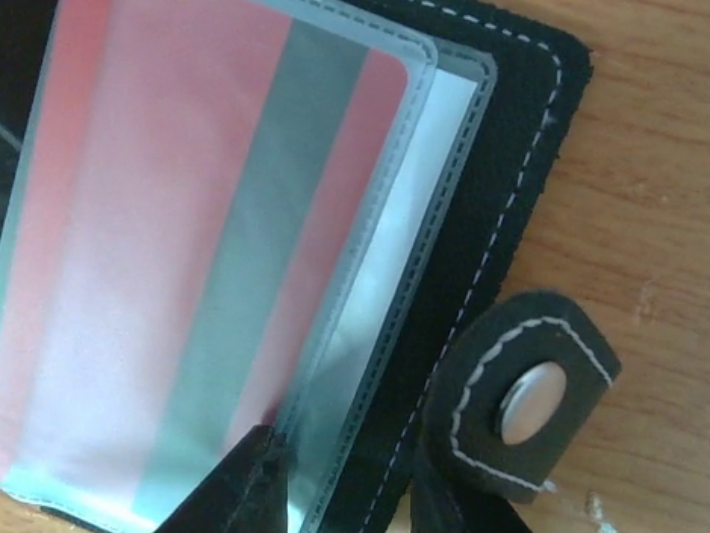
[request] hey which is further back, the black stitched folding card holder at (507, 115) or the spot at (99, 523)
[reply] spot at (99, 523)
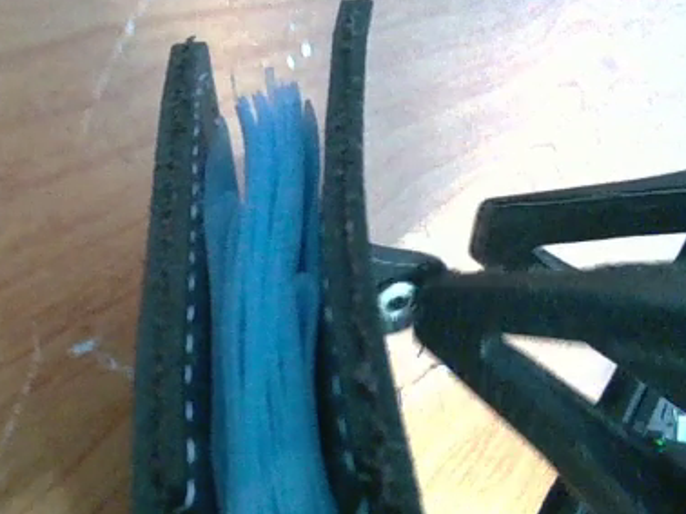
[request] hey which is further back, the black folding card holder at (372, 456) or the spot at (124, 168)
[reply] spot at (124, 168)
